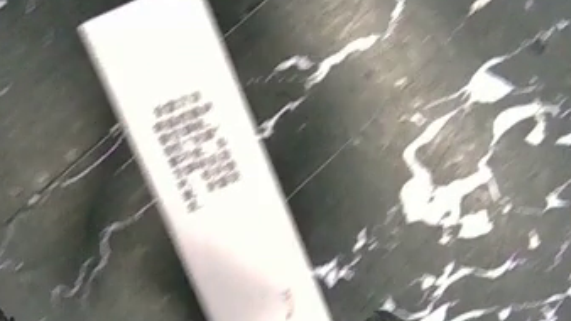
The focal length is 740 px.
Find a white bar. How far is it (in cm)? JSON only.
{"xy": [156, 41], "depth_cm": 17.0}
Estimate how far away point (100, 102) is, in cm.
17.8
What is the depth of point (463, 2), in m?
0.168
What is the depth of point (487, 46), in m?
0.171
